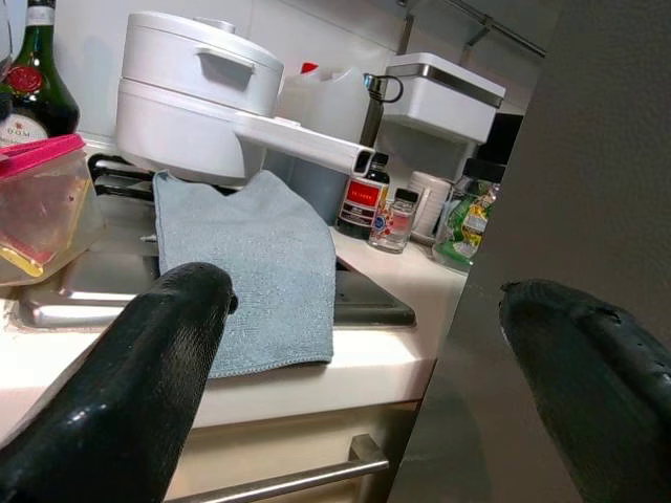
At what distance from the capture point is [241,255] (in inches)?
11.47

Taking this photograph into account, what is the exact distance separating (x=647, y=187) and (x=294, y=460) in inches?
10.49

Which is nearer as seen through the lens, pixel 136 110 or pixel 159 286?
pixel 159 286

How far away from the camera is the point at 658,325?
0.550 ft

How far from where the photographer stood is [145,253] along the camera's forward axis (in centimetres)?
31.7

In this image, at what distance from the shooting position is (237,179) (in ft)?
1.750

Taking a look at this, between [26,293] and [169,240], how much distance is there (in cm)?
8.4

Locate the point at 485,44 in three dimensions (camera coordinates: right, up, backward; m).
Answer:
(0.343, 0.460, -0.957)

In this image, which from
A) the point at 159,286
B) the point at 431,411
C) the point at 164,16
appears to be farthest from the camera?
the point at 164,16

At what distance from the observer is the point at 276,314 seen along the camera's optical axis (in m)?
0.261

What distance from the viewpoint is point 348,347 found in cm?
30.1

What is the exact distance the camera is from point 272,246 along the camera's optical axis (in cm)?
31.1

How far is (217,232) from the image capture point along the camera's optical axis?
0.309 meters

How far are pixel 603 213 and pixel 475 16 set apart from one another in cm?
87.9

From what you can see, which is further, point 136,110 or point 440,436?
point 136,110

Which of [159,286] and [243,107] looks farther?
[243,107]

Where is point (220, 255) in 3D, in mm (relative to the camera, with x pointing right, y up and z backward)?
(-77, -6, -284)

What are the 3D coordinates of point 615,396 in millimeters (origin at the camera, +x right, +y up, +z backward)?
(43, -23, -64)

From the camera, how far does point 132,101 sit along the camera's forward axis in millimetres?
483

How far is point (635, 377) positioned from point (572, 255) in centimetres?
15.6

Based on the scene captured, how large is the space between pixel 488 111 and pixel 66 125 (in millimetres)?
745

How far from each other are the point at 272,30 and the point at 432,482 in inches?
29.08

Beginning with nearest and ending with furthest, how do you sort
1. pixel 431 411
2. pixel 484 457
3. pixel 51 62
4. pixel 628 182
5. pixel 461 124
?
pixel 628 182 → pixel 484 457 → pixel 431 411 → pixel 51 62 → pixel 461 124
